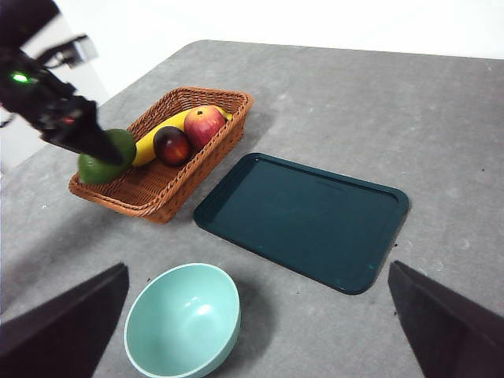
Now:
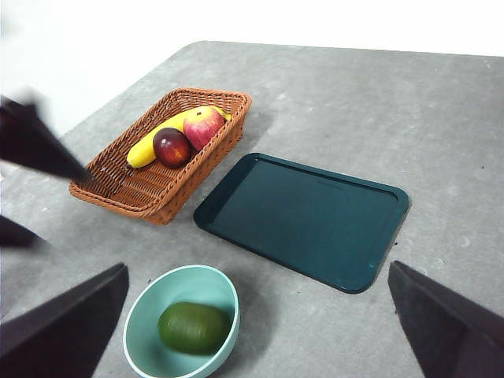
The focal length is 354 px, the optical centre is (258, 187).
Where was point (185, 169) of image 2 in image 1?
[185, 168]
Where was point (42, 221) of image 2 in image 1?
[41, 219]
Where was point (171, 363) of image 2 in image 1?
[170, 362]
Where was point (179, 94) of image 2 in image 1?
[180, 93]
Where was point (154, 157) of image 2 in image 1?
[154, 156]
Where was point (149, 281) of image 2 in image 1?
[148, 280]
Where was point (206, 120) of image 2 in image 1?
[207, 120]
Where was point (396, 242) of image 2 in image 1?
[396, 244]
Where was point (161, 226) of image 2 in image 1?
[161, 225]
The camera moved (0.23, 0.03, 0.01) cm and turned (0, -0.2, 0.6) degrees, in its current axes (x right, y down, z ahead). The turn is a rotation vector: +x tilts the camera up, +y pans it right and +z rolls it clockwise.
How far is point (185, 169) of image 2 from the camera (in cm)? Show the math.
In image 1: (185, 168)
Lens distortion: small
Corrected for the turn = (185, 168) rotated by (0, 0.2, -0.6) degrees = (186, 169)
Shift in x = 186 - 185 = 1 px, too small to triangulate
Depth by eye ~ 51.1 cm
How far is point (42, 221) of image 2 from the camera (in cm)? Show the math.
In image 1: (41, 219)
Lens distortion: small
Corrected for the turn = (41, 219) rotated by (0, 0.2, -0.6) degrees = (43, 221)
Shift in x = 43 - 42 = 1 px, too small to triangulate
Depth by eye ~ 60.3 cm
